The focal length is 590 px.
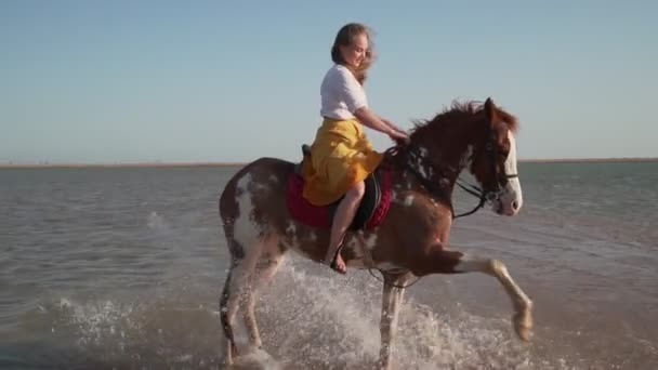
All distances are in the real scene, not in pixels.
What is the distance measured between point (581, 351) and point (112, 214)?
19273 mm

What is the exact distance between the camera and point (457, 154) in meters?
5.38

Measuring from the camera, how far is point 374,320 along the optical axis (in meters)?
8.00

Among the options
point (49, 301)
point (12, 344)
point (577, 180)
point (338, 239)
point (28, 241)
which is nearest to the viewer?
point (338, 239)

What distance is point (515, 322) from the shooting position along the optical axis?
4.89m

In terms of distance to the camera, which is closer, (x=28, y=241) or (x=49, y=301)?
(x=49, y=301)

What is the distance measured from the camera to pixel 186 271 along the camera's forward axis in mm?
11367

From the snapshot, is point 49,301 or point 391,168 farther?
point 49,301

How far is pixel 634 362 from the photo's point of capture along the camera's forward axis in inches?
243

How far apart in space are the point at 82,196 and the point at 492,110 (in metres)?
34.5

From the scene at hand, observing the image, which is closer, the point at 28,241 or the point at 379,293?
the point at 379,293

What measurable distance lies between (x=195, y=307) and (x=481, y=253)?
6670mm

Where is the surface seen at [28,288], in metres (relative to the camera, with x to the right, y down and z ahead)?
(-4.94, 1.70, 9.63)

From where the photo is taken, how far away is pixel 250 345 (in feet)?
22.1

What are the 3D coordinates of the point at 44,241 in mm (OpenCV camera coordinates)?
(-7163, 1433, 14758)

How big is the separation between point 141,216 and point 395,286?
1731cm

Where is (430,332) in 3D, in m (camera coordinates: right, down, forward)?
(1.22, 1.78, 7.05)

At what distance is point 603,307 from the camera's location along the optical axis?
8203 mm

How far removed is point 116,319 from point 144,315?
15.6 inches

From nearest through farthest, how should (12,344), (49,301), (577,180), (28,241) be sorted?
(12,344), (49,301), (28,241), (577,180)

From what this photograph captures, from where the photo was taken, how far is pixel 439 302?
8953 mm

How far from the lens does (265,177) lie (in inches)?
246

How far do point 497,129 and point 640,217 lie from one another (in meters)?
15.6
